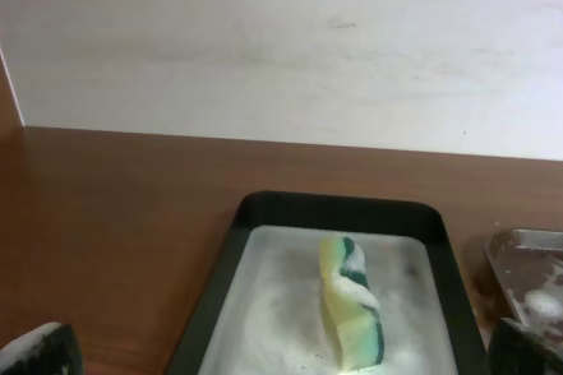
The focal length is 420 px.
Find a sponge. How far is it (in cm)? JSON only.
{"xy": [350, 306], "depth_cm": 26.6}
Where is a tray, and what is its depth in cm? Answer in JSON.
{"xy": [397, 226], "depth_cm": 40.7}
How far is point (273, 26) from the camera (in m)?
0.551
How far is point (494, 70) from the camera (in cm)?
53.7
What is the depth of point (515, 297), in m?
0.344
